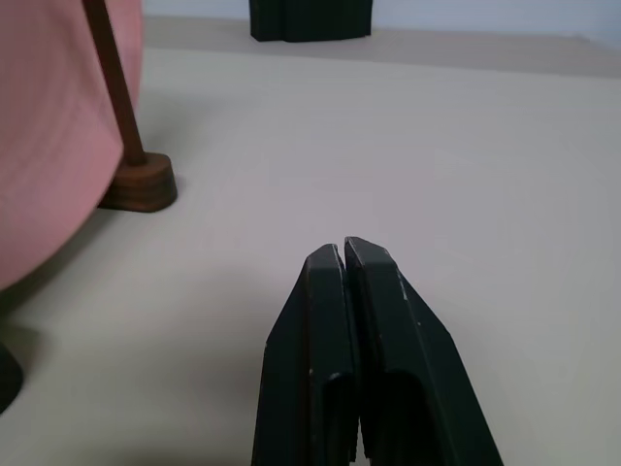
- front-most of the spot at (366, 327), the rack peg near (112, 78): spot at (366, 327)
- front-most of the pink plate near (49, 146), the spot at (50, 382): spot at (50, 382)
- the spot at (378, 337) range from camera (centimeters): 6.1
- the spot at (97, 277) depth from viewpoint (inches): 5.5
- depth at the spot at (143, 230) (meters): 0.163
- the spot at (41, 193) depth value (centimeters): 15.1
